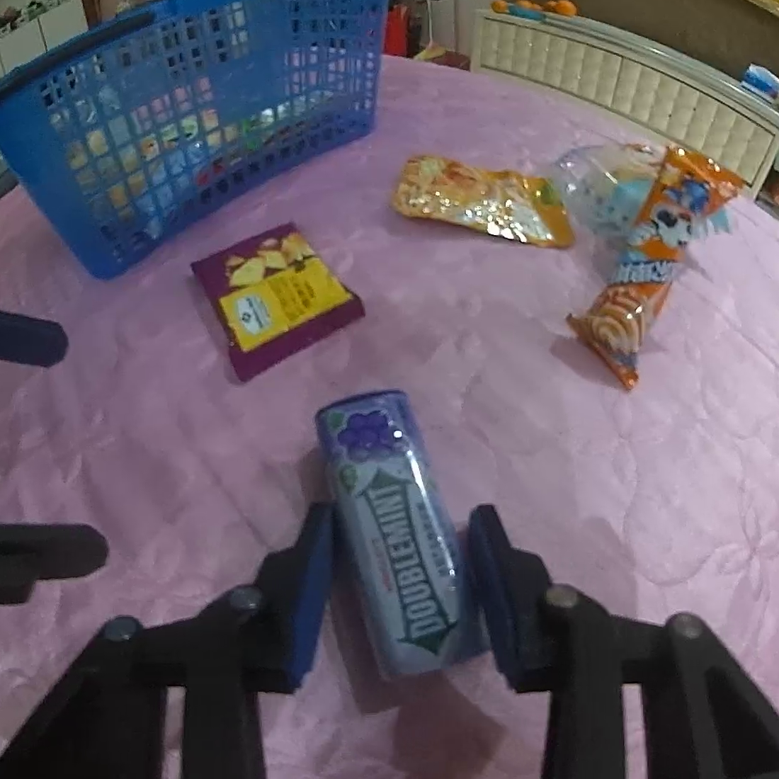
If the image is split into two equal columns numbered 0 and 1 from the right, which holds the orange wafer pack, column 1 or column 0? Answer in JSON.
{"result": "column 0"}
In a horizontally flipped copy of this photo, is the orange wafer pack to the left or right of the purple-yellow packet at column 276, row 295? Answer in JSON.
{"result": "left"}
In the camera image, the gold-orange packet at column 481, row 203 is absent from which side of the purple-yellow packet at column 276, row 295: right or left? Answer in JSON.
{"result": "left"}
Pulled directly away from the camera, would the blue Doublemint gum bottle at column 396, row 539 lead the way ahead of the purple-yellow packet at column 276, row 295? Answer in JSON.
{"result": "no"}
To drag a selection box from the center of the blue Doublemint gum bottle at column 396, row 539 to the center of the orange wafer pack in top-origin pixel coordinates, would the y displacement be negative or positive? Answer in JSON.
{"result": "negative"}
